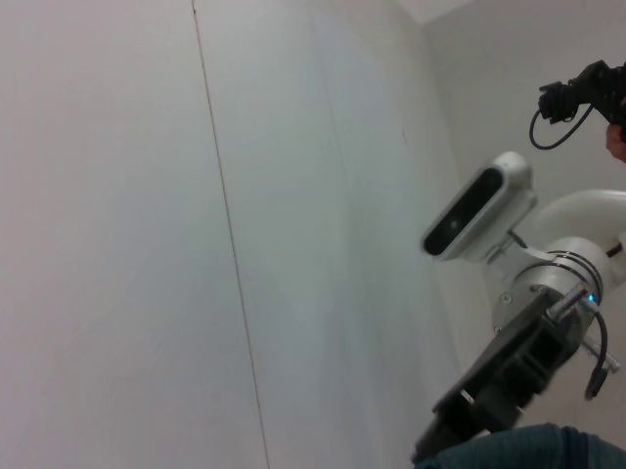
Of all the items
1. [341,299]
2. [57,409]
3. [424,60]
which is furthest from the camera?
[424,60]

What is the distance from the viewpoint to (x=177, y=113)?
717 mm

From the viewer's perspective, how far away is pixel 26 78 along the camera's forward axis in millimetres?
547

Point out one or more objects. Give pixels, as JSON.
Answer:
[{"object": "bag", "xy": [533, 447]}]

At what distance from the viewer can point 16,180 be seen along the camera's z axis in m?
0.507

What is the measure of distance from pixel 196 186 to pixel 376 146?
0.632m

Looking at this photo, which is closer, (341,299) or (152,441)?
(152,441)

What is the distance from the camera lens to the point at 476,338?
4.820ft

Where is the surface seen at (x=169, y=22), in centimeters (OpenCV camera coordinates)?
(-17.3, -27.2, 75.9)

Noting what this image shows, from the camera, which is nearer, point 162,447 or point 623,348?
point 162,447

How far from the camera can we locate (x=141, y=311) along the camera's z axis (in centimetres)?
58.1

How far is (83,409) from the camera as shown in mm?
499

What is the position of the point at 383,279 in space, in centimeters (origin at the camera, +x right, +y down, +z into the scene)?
(14.2, 7.8, 109.6)

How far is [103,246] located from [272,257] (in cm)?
28.0

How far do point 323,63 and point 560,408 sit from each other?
3.522ft

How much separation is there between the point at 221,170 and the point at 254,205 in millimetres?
71

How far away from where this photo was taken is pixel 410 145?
4.791ft

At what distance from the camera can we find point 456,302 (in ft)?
4.661
